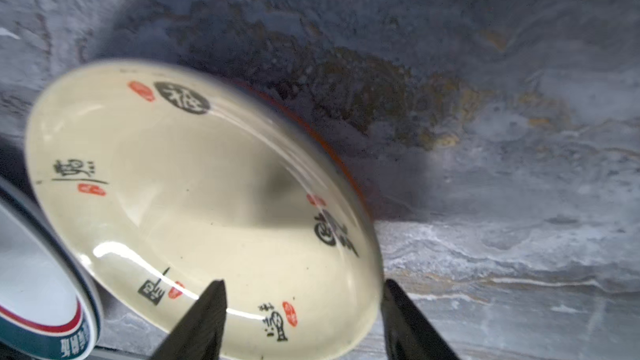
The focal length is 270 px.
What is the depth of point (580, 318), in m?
0.113
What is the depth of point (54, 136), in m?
0.105
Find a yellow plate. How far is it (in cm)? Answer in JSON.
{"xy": [187, 191], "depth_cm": 12.1}
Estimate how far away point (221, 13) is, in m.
0.100
